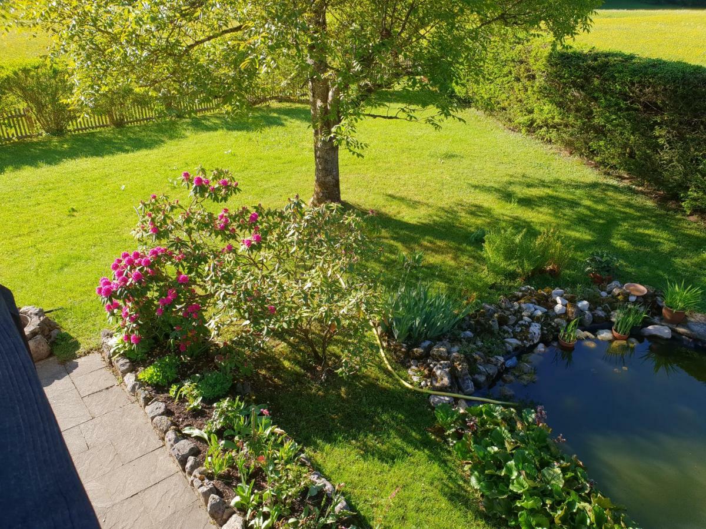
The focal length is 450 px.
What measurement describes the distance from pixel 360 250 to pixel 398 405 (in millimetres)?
1658

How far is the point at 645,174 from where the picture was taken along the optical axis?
966cm

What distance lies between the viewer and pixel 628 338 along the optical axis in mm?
5984

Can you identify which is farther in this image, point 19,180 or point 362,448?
point 19,180

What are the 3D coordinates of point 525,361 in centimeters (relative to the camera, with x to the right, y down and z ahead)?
(209, 118, 549)

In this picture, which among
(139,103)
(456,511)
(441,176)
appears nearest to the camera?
(456,511)

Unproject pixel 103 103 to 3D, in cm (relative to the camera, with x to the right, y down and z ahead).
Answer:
(-350, -225, 637)

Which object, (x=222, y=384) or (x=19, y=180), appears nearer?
(x=222, y=384)

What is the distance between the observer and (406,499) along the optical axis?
12.1ft

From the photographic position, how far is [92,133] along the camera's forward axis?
12781 millimetres

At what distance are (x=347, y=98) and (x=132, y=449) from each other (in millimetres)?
4585

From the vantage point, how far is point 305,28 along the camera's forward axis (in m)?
5.02

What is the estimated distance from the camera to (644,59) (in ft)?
31.4

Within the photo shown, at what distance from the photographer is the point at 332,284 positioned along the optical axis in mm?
4387

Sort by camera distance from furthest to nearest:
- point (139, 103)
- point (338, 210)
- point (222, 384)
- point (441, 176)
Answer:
point (441, 176), point (139, 103), point (338, 210), point (222, 384)

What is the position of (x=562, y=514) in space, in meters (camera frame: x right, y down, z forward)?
(1.56, 1.86, 3.38)

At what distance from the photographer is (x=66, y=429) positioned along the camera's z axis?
414 cm

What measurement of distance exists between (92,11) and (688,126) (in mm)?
9951

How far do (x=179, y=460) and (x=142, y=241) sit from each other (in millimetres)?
2432

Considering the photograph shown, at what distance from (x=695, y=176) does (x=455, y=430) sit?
24.8 ft

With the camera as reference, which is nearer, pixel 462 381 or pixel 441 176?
pixel 462 381

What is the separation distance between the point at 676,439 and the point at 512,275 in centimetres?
289

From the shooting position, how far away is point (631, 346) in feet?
19.3
